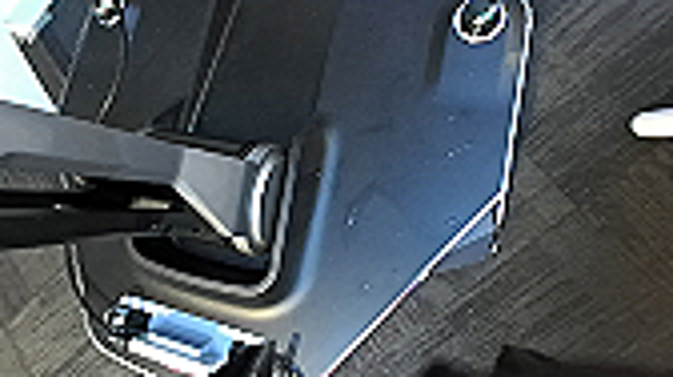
depth reading for the point at <154, 290>:
48 cm
depth of the point at <306, 242>:
41 cm
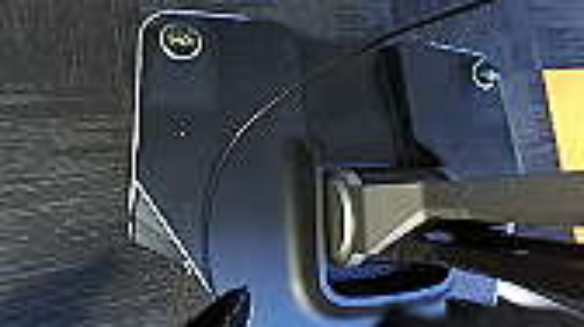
depth reading for the point at <321, 46>:
55 cm
depth of the point at <345, 154>:
50 cm
